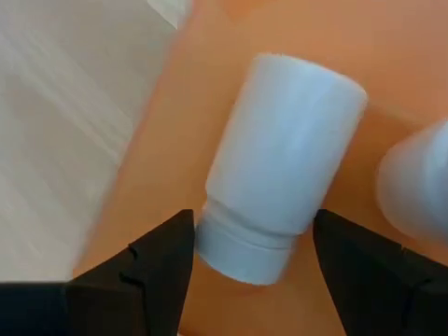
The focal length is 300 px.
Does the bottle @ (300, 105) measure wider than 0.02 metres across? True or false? true
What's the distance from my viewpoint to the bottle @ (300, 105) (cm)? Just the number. 8.6
